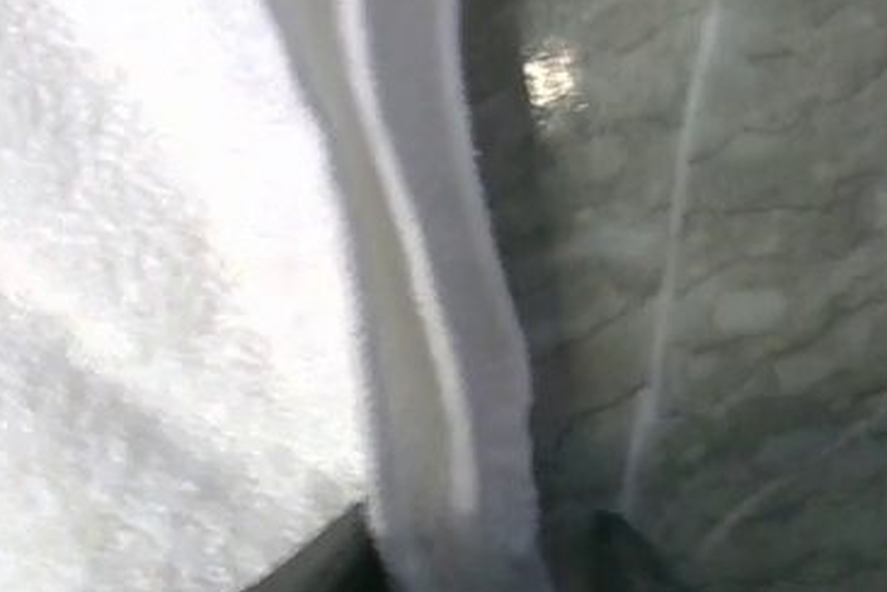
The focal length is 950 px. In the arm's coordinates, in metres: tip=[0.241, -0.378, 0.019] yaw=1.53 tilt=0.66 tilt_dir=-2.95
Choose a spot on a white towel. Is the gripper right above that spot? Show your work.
White towel: at (129, 280)
Spot straight below the gripper: (489, 531)
Gap right in the image ≈ -0.062 m
Gap up in the image ≈ 0.038 m
Image right, in the arm's axes = (cos(yaw), sin(yaw)) = (cos(1.53), sin(1.53)) = (0.041, 0.999)
Image up, in the arm's axes = (-sin(yaw), cos(yaw)) = (-0.999, 0.041)
Move = gap right × image right + gap up × image up = -0.062 × (0.041, 0.999) + 0.038 × (-0.999, 0.041) = (-0.041, -0.060) m
Goal = tip + move = (0.241, -0.378) + (-0.041, -0.060) = (0.200, -0.438) m
Distance to move = √((-0.041)² + (-0.060)²) = 0.073 m
Lined up (within 0.02 m)? 0.073 ≥ 0.02, so no
